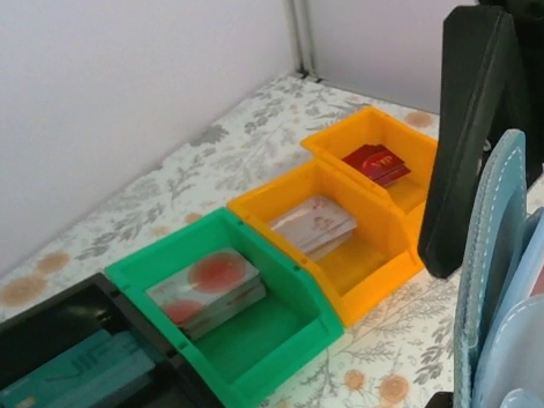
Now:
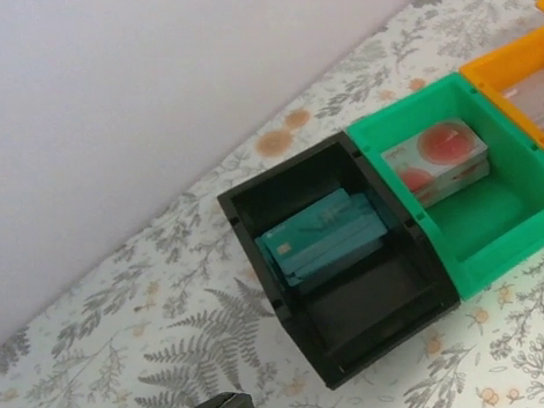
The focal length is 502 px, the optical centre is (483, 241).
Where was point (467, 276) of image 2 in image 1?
[237, 396]
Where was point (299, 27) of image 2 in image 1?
[55, 172]
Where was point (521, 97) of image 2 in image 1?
[291, 224]
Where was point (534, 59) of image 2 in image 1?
[302, 190]
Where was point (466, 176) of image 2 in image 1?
[241, 300]
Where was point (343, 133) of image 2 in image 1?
[100, 274]
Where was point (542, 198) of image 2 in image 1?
[311, 311]
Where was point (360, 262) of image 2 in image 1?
[126, 403]
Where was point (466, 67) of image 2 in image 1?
[233, 202]
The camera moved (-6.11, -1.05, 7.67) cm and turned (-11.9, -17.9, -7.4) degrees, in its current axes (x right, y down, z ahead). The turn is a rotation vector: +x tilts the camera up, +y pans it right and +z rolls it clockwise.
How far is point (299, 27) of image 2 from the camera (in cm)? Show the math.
Same point in image 1: (55, 172)
Lens distortion: too large to triangulate
Estimated depth ≈ 54.9 cm
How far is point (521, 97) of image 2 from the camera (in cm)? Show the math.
Same point in image 1: (291, 224)
Lens distortion: small
Without the rotation = (291, 224) rotated by (11.9, 17.9, 7.4) degrees = (463, 107)
Parallax in x = 463 − 521 = -58 px
Pixels from centre = 463 − 483 = -20 px
Depth = (focal length × move right − pixels from centre × move ahead) ÷ parallax = (502 × (-6.11) − (-20) × 7.67) ÷ (-58) = (-3067.22 − (-153.4)) ÷ (-58) = -2913.82 ÷ (-58) = 50.2 cm
